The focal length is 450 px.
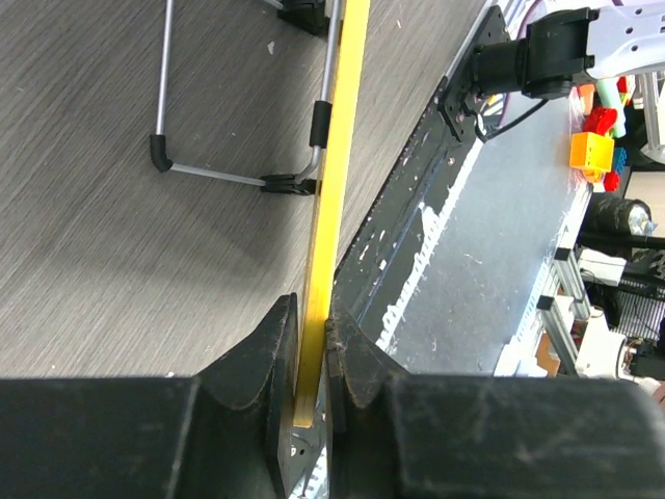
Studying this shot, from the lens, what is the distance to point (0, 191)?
248 millimetres

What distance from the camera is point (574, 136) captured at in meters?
0.911

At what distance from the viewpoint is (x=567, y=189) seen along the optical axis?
931 mm

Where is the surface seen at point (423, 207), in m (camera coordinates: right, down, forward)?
(0.111, -0.052, 0.558)

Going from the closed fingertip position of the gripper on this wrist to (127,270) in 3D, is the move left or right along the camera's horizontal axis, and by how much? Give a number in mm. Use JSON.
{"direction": "left", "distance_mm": 134}

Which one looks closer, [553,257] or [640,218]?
[553,257]

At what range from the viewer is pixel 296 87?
15.56 inches

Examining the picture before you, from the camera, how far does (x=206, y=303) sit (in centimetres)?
35.4

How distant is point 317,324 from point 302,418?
26 millimetres

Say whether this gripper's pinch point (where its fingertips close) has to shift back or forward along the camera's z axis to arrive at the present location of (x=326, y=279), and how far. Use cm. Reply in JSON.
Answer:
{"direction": "back", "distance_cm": 2.6}

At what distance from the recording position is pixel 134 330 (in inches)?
12.38

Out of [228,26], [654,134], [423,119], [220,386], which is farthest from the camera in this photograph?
[654,134]

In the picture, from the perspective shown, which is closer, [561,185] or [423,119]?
[423,119]

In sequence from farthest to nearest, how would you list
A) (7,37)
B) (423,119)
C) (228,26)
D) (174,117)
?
1. (423,119)
2. (228,26)
3. (174,117)
4. (7,37)

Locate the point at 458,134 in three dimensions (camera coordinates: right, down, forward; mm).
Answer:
(163, -149, 590)

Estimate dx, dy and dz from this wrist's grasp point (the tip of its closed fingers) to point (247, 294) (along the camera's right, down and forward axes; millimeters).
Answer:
(-65, 20, 234)

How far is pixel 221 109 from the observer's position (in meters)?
0.345

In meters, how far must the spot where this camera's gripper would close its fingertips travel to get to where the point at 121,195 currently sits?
0.207

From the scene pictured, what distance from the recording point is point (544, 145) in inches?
32.04

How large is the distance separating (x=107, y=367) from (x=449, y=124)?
0.475 meters

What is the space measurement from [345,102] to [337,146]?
0.040ft

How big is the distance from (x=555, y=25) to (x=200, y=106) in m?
0.410

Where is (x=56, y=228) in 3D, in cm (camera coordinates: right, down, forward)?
(-17.2, -1.3, 27.1)

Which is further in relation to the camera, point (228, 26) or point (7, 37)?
point (228, 26)

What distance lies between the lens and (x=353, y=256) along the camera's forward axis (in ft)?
1.564

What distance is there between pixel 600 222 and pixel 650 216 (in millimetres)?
339

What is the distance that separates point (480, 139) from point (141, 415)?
0.669 m
